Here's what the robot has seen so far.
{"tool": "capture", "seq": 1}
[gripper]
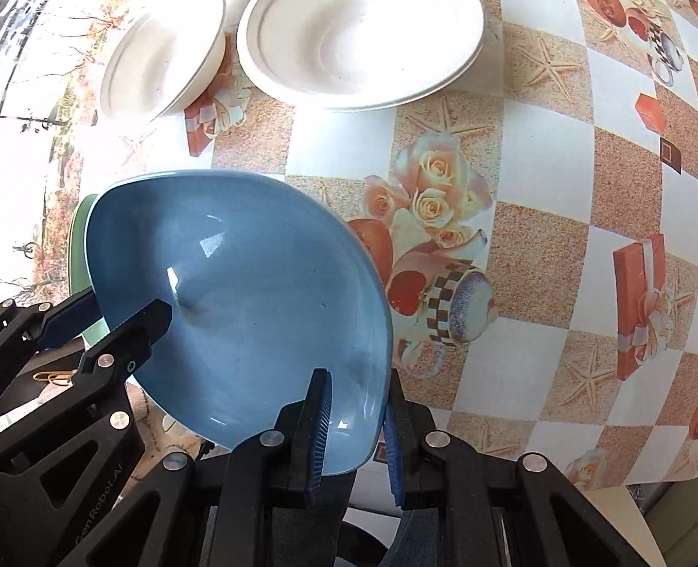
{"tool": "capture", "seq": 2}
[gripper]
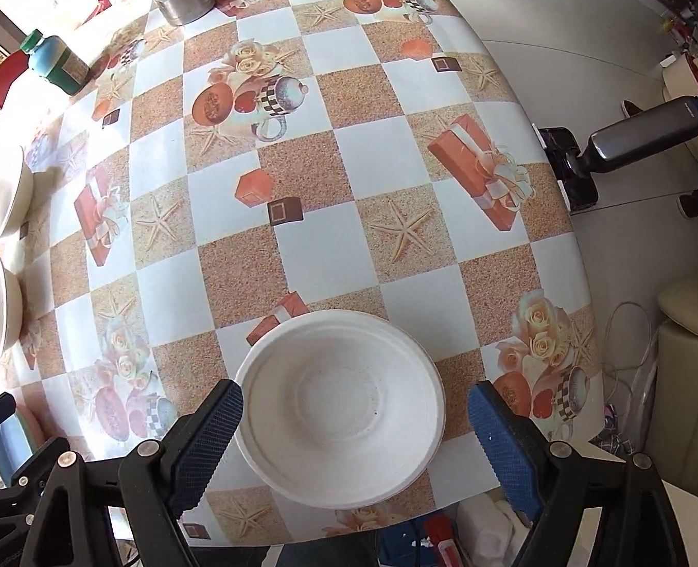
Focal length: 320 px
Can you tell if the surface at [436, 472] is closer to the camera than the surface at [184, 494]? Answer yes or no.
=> No.
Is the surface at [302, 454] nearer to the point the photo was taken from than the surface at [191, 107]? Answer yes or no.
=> Yes.
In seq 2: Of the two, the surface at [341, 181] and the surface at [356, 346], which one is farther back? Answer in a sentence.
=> Of the surface at [341, 181] and the surface at [356, 346], the more remote from the camera is the surface at [341, 181].
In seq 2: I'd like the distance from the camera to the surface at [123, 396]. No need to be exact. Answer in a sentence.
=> From the look of it, the surface at [123, 396] is 23 centimeters from the camera.
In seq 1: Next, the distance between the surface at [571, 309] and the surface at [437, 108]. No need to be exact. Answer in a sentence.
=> Between the surface at [571, 309] and the surface at [437, 108], the distance is 18 centimeters.
